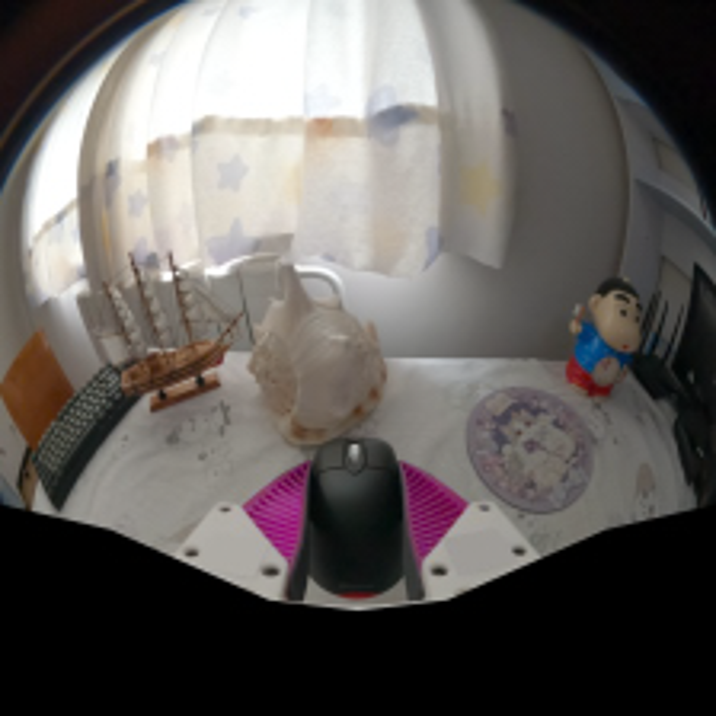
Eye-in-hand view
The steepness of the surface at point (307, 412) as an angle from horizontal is 78°.
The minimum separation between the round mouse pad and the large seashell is 126 millimetres.
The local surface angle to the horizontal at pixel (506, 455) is 1°.
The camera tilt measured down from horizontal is 37°.
